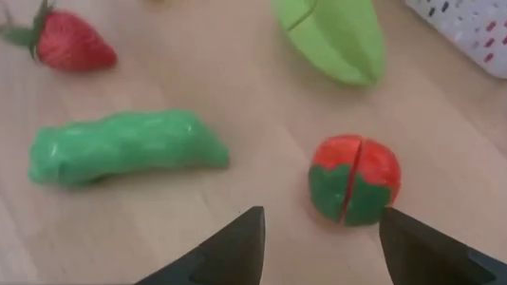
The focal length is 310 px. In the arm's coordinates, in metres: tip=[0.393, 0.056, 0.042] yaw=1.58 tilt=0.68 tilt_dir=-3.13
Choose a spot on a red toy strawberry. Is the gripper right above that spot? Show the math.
Red toy strawberry: at (65, 44)
Where the gripper would land: (320, 236)
Offset right in the image: about -0.134 m
Offset up in the image: about 0.094 m
Image right, in the arm's axes = (cos(yaw), sin(yaw)) = (cos(1.58), sin(1.58)) = (-0.009, 1.000)
Image up, in the arm's axes = (-sin(yaw), cos(yaw)) = (-1.000, -0.009)
Move = offset right * image right + offset up * image up = -0.134 * (-0.009, 1.000) + 0.094 * (-1.000, -0.009) = (-0.093, -0.135) m
Goal = tip + move = (0.393, 0.056) + (-0.093, -0.135) = (0.300, -0.079) m
Length of the move = sqrt((-0.093)^2 + (-0.135)^2) = 0.164 m
Lined up (within 0.02 m)? 0.164 >= 0.02, so no
